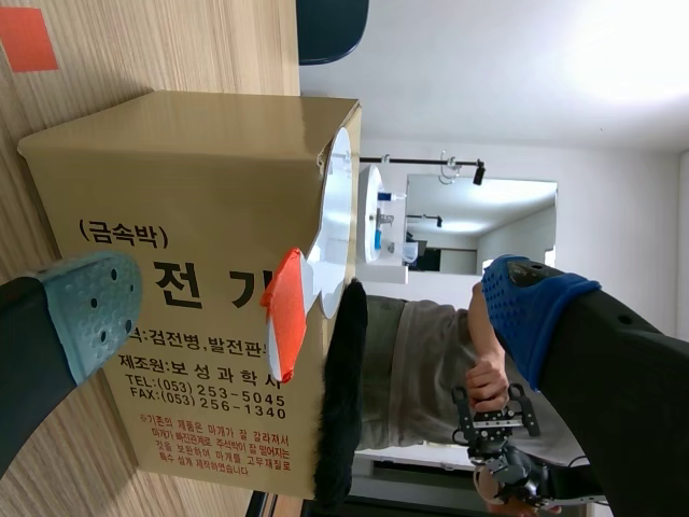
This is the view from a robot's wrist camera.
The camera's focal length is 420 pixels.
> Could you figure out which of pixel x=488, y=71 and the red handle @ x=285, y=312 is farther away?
pixel x=488, y=71
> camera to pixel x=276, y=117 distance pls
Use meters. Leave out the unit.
0.17
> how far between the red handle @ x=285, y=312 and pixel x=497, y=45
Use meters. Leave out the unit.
1.69
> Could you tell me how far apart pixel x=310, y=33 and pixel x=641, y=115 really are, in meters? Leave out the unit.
1.99
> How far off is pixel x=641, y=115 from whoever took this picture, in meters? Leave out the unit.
1.90
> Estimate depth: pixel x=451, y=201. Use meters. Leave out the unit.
2.64
